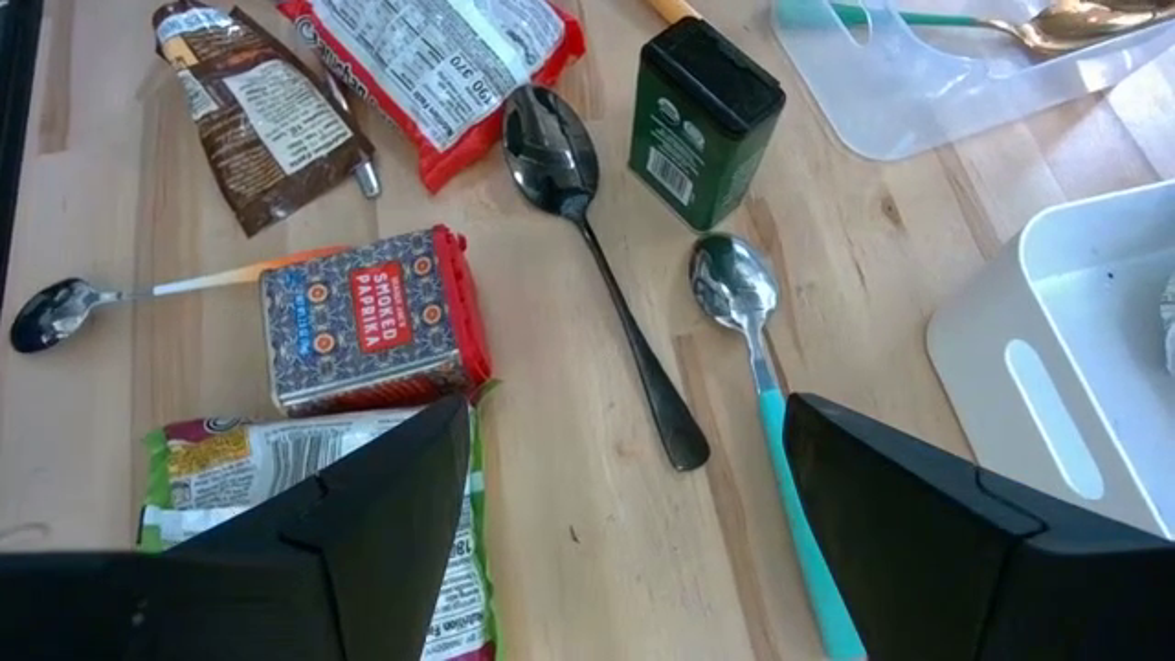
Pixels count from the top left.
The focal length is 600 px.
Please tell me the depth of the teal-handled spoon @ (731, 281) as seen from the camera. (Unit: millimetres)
284

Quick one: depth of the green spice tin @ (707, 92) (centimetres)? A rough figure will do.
23

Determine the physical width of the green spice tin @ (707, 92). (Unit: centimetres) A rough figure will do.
7

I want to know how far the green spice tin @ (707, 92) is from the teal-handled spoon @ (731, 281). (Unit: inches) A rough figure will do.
4

